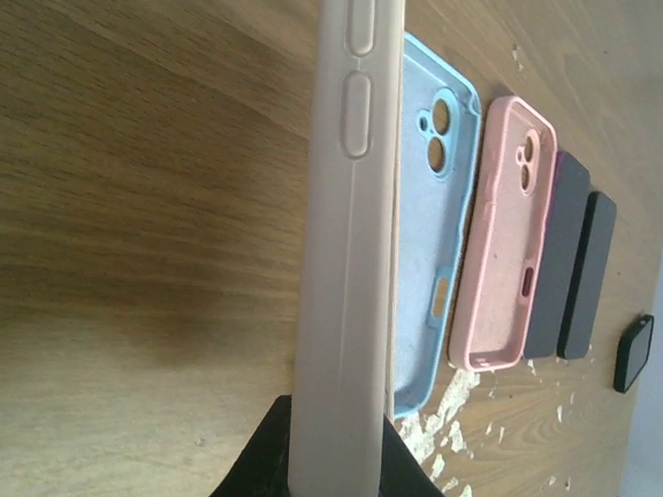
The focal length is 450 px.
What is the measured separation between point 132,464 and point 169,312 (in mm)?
42

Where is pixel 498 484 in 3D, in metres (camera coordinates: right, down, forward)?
(0.122, 0.173, 0.324)

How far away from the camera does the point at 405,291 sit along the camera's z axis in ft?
0.65

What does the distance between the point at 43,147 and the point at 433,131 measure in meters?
0.15

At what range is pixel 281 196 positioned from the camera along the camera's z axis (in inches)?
5.80

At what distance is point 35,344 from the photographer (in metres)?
0.10

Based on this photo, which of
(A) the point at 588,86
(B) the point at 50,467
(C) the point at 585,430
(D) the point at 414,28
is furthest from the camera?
(C) the point at 585,430

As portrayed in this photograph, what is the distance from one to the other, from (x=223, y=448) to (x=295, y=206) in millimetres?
81

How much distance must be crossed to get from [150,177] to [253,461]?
0.08 metres

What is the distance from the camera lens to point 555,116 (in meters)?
0.31

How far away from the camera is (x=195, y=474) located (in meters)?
0.13

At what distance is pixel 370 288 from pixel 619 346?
24.86 inches

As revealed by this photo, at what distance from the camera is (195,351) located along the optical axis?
13.0 cm

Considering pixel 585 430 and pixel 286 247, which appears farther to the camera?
pixel 585 430

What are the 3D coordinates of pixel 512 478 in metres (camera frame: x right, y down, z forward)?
(0.140, 0.177, 0.342)

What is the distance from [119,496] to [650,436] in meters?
0.89

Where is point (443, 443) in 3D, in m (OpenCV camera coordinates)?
(0.064, 0.111, 0.253)

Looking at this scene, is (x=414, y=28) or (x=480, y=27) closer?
(x=414, y=28)

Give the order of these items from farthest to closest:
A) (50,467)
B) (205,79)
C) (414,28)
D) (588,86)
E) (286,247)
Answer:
(588,86) > (414,28) > (286,247) > (205,79) > (50,467)

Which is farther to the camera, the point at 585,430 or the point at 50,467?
the point at 585,430

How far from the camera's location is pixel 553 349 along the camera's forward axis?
34.7 centimetres

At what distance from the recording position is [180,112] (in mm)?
119

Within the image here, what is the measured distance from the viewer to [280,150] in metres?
0.14
